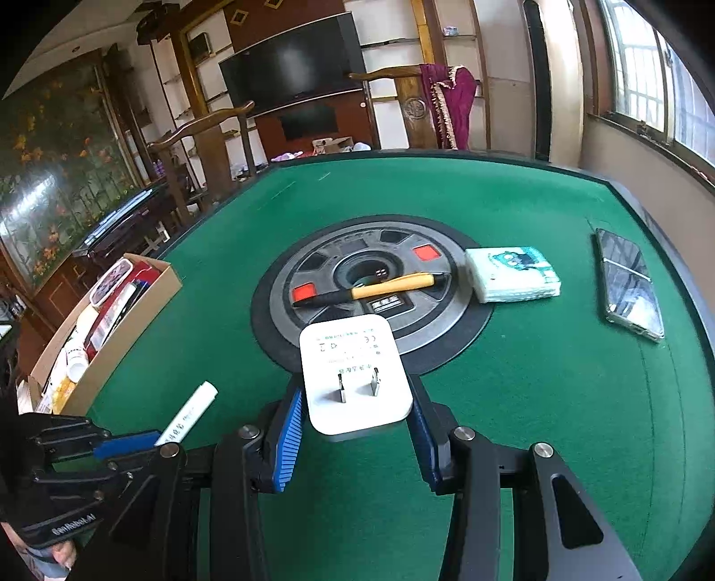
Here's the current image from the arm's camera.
Question: What's the range from the camera to the yellow pen at x=380, y=288?
Answer: 22.8cm

Question: which one closer to camera, the green table at x=514, y=425 or the tissue pack at x=512, y=274?
Answer: the green table

Question: Which object, the spot at pixel x=350, y=237 or the white charger at x=353, y=371, has more distance to the camera?
Answer: the spot at pixel x=350, y=237

Question: Along the viewing direction, how far away is the spot at pixel x=550, y=116?
Answer: 100.0cm

Question: In terms of distance from the camera, does the spot at pixel x=533, y=303 exceed the spot at pixel x=409, y=507? Yes or no?
Answer: yes

Question: depth of the spot at pixel x=518, y=346
Answer: 17.1cm

Question: is the spot at pixel x=316, y=246 more distant from the lens than the spot at pixel x=548, y=451
Yes or no?
Answer: yes

Question: How far is the tissue pack at x=512, y=274 from the white charger at x=353, y=371?
Answer: 16.2cm

